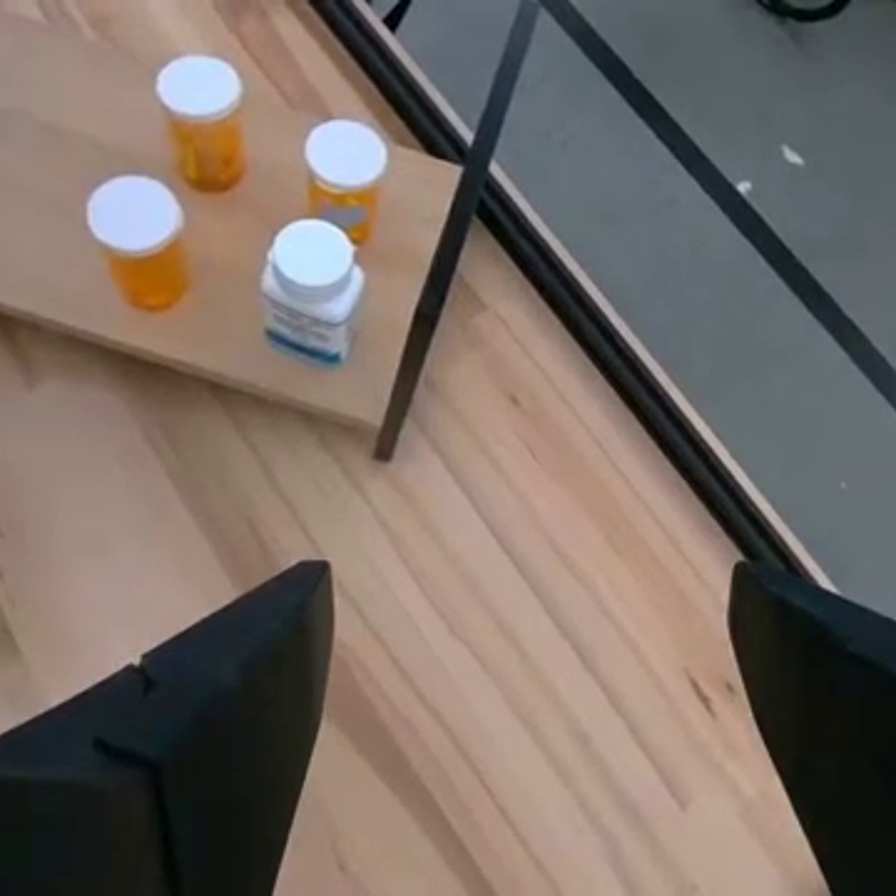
1. how far is the white cap seen at 135,210 off the gripper line vertically in the hand cam
Target offset 0.026 m up.
2. Must the end effector translate rightward to align with the white cap seen at 135,210? (yes/no)
no
3. How much do the fingers need to go left or right to get in line with the white bottle seen at 312,282?
Looks like 0.084 m left.
4. Looking at this photo, what's the depth of the white cap seen at 135,210?
Close to 0.408 m.
